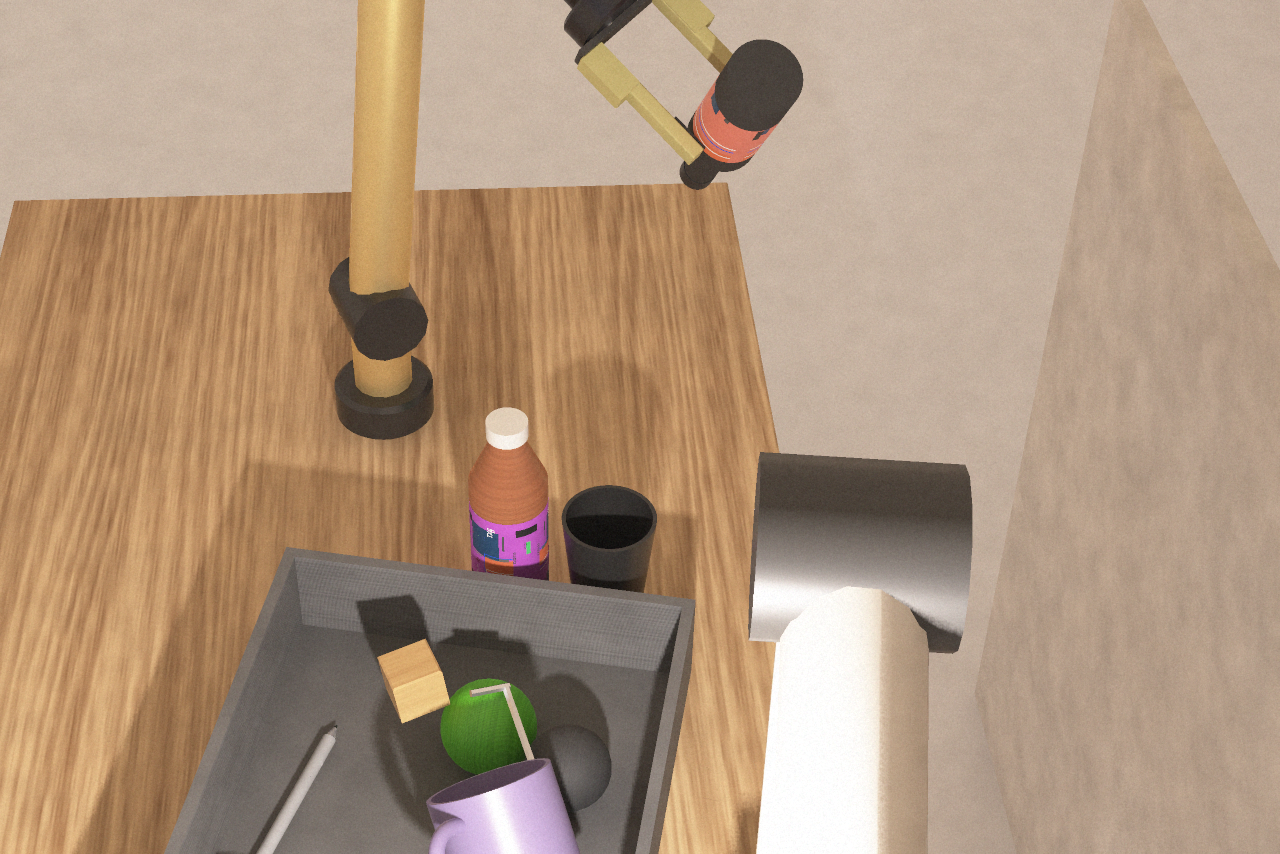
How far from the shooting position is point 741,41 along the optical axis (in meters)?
3.666

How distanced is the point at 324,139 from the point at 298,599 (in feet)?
6.557

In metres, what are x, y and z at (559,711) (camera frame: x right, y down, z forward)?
(-0.058, 0.204, 1.482)

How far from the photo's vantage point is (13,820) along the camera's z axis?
1.402 metres

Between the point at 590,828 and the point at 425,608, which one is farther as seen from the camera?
the point at 425,608

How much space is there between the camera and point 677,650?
1432mm

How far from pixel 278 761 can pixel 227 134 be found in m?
2.136

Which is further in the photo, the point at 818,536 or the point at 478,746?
the point at 478,746

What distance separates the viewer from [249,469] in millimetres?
1667

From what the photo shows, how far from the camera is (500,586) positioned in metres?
1.478

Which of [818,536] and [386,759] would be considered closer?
[818,536]

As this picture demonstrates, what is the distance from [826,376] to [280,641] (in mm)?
1610

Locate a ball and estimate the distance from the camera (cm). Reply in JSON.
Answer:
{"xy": [485, 728], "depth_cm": 139.4}

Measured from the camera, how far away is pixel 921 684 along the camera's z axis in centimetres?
90.8

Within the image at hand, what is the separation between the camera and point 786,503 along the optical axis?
36.04 inches

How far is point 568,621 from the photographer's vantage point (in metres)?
1.492

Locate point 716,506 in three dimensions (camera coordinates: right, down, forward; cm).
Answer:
(6.1, 6.4, 164.9)

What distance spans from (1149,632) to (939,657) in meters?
0.736
